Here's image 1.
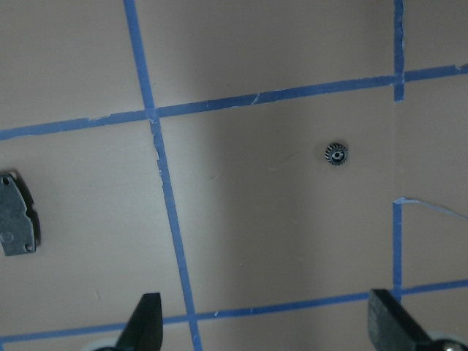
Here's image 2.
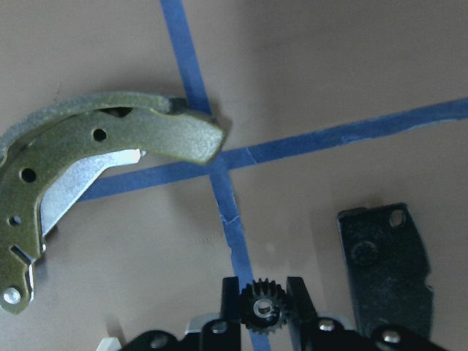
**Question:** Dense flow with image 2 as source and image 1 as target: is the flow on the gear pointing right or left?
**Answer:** Right.

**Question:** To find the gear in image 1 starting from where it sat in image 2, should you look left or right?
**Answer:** Right.

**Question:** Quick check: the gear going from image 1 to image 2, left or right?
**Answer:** Left.

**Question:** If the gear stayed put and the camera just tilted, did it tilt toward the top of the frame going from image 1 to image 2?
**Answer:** Yes.

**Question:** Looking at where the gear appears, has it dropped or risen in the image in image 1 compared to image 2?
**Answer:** Risen.

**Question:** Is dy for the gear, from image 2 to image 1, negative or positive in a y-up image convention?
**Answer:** Positive.

